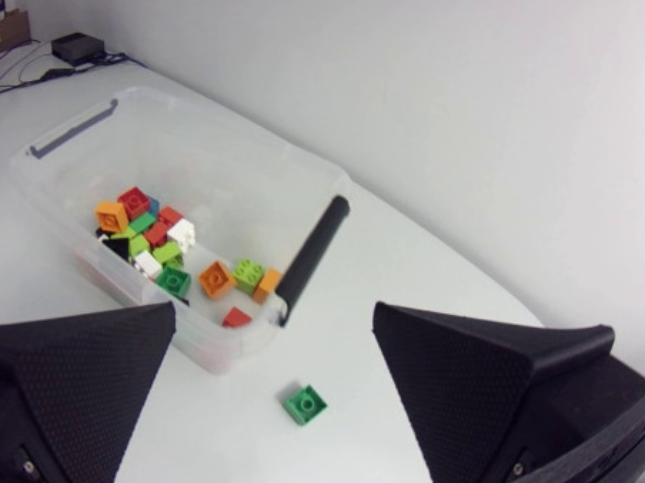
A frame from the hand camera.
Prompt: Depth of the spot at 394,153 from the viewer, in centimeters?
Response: The camera sees the spot at 394,153 at a depth of 52.3 centimeters.

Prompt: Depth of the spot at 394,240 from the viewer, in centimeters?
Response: The camera sees the spot at 394,240 at a depth of 51.1 centimeters.

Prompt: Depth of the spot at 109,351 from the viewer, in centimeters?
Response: The camera sees the spot at 109,351 at a depth of 6.4 centimeters.

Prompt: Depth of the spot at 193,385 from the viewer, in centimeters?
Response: The camera sees the spot at 193,385 at a depth of 29.1 centimeters.

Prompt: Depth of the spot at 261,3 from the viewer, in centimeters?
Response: The camera sees the spot at 261,3 at a depth of 46.5 centimeters.

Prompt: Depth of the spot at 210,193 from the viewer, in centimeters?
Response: The camera sees the spot at 210,193 at a depth of 34.4 centimeters.

